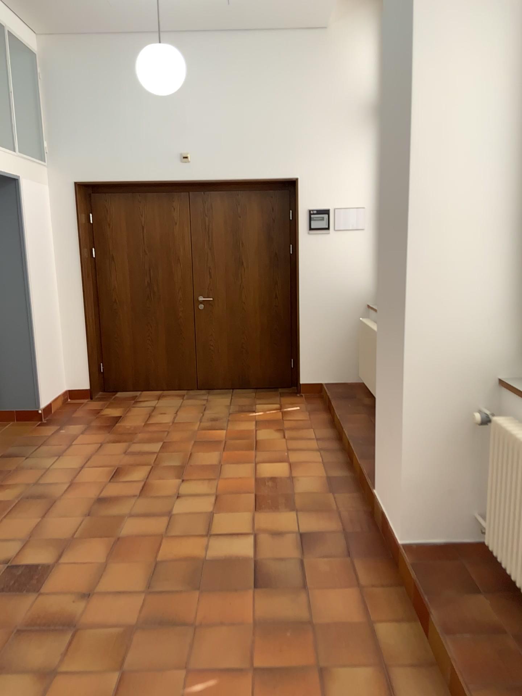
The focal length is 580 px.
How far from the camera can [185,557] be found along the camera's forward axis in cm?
292

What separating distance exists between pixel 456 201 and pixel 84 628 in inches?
95.9

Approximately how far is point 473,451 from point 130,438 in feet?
9.30

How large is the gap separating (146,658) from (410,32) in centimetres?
277

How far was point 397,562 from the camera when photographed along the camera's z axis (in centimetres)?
280

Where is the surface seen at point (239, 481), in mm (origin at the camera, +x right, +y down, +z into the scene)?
(-137, 935, 3836)

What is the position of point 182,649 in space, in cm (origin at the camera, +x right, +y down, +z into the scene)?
(-31, 122, 227)

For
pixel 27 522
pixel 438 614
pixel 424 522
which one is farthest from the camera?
pixel 27 522

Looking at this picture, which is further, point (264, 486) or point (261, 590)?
point (264, 486)

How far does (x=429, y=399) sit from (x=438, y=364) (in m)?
0.18

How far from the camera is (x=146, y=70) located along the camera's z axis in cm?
421

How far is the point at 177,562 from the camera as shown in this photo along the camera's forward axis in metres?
2.88

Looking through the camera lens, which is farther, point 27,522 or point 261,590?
point 27,522

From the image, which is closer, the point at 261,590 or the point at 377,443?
the point at 261,590

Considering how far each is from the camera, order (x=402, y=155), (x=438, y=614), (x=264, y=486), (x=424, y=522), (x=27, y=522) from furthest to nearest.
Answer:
(x=264, y=486) → (x=27, y=522) → (x=424, y=522) → (x=402, y=155) → (x=438, y=614)

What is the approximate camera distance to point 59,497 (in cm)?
361

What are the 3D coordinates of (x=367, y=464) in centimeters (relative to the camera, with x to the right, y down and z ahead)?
(74, 85, 397)

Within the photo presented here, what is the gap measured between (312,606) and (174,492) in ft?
4.60

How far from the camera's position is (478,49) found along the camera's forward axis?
8.11ft

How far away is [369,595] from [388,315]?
51.8 inches

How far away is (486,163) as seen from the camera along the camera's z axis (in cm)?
256

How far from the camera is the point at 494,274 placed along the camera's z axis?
2648 mm

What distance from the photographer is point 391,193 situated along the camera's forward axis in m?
2.73
